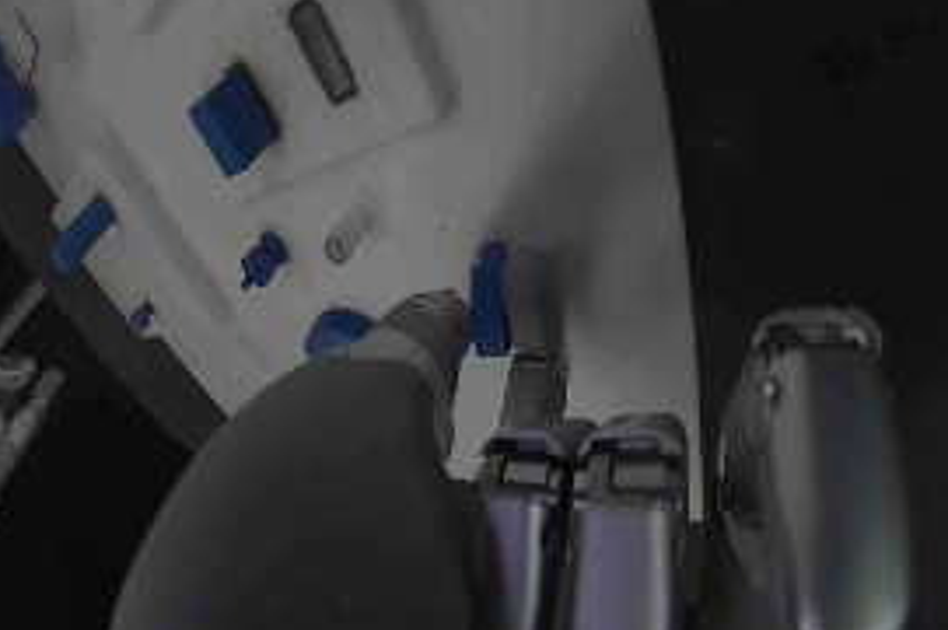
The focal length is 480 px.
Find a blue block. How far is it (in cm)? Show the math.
Position in the image: (232, 117)
Opposite edges: (215, 88), (254, 155)
Size in pixels = √((254 - 215)² + (155 - 88)²) = 78 px
Real size ≈ 2.0 cm
Depth = focal length × real size / size in pixels = 480 × 2.0 / 78 = 12.3 cm
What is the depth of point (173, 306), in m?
0.260
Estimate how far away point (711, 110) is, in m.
0.090
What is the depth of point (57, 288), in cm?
49.4
